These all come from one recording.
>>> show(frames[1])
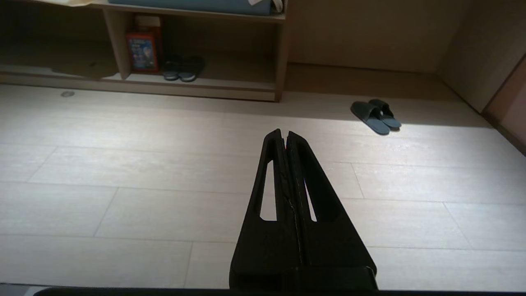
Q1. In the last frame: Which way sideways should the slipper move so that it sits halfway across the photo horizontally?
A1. Left.

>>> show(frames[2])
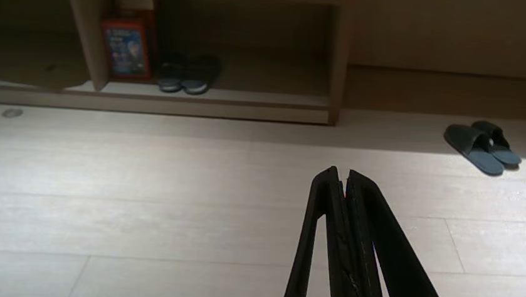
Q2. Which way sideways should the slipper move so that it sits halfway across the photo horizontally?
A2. Left.

